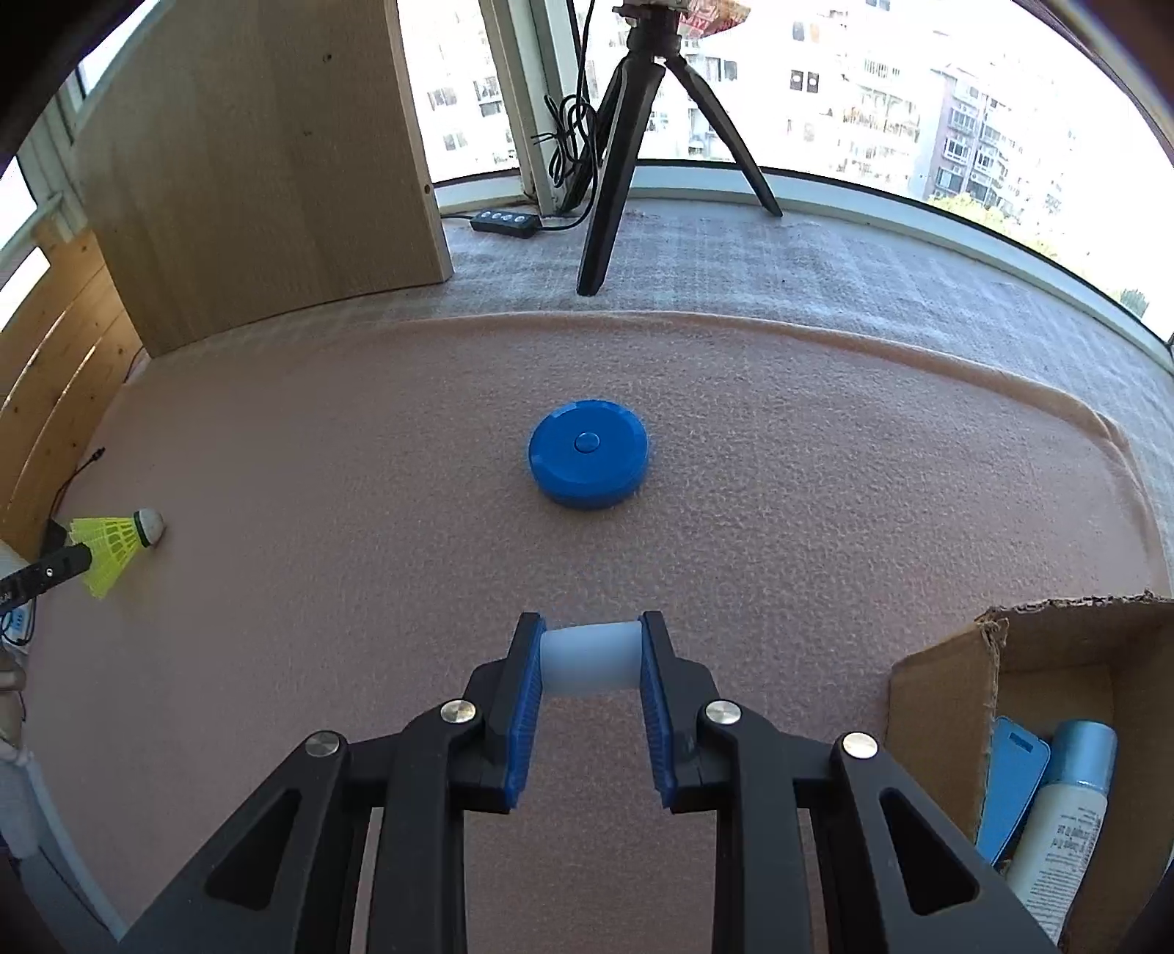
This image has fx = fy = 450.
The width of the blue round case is 2.0 inches.
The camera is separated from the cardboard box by 3.6 inches.
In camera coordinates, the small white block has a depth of 4.4 inches.
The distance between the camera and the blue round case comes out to 7.1 inches.
